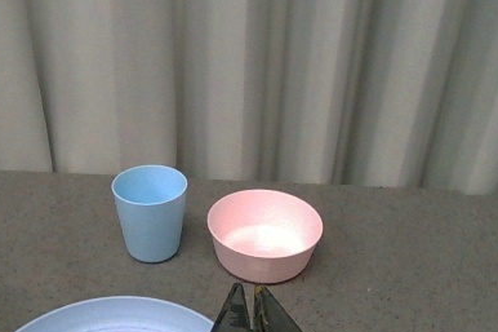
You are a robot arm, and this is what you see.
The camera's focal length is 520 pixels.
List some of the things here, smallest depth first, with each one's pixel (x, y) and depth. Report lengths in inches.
1. blue cup: [150, 200]; 22.5 in
2. pink bowl: [268, 237]; 23.2 in

